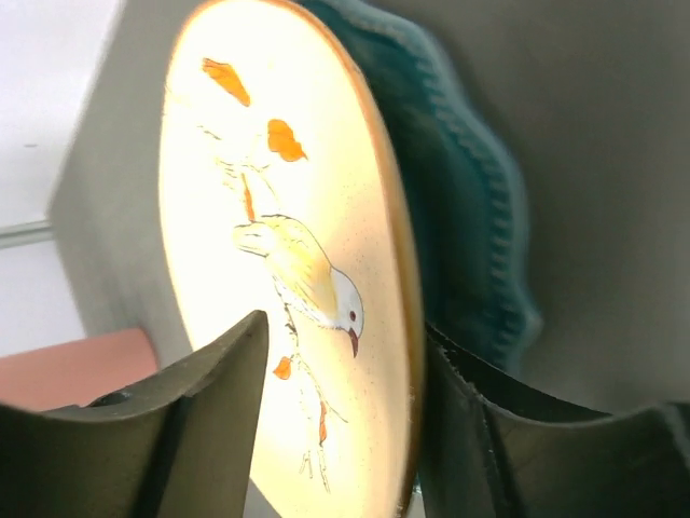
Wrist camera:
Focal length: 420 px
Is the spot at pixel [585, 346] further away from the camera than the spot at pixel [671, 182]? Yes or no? yes
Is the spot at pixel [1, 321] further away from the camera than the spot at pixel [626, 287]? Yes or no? yes
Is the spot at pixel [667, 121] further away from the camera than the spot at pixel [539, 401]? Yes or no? yes
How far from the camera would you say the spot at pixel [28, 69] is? Somewhere near 13.0 in.
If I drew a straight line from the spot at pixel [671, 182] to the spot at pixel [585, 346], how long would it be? 1.9 in
